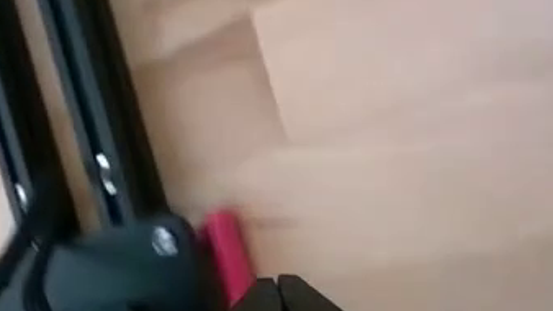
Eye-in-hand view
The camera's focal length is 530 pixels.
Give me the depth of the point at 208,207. Around 8.4 inches
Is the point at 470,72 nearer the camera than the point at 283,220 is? Yes
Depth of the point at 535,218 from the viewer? Around 6.2 inches
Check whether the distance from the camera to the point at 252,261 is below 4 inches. No
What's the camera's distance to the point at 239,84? Around 7.9 inches
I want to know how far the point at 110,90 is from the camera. Around 8.3 inches
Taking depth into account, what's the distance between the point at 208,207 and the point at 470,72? Around 4.2 inches
